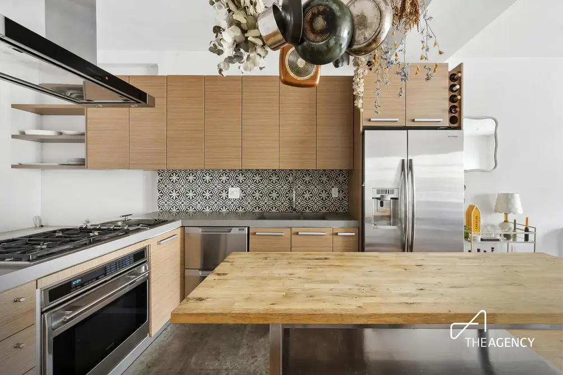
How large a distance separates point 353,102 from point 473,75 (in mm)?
1573

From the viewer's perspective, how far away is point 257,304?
3.14 ft

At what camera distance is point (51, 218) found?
130 inches

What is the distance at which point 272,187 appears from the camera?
342cm

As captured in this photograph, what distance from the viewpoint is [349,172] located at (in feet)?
11.0

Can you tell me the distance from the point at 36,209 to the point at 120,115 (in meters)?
1.42

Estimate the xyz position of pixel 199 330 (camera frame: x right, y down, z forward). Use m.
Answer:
(-0.75, 1.31, 2.66)

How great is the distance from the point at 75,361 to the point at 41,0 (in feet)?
8.68

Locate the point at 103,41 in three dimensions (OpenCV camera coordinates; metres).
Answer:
(-1.89, -1.55, 3.08)

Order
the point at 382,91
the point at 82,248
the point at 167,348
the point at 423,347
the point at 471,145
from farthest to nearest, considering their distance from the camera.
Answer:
the point at 471,145
the point at 382,91
the point at 167,348
the point at 82,248
the point at 423,347

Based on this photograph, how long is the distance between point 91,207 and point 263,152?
210cm

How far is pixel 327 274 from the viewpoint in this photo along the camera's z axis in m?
1.27

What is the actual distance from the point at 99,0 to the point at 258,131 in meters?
1.72

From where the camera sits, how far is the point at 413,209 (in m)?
2.67

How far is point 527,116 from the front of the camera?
3402mm

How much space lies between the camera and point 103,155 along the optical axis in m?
3.09

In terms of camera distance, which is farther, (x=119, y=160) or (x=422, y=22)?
(x=119, y=160)

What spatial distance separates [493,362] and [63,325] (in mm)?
2015

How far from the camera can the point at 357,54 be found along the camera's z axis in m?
1.04

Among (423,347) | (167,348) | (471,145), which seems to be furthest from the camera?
(471,145)

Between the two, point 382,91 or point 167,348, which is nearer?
point 167,348

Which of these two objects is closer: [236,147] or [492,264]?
[492,264]

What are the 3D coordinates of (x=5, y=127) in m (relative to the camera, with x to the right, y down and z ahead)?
(-2.65, -0.58, 2.79)
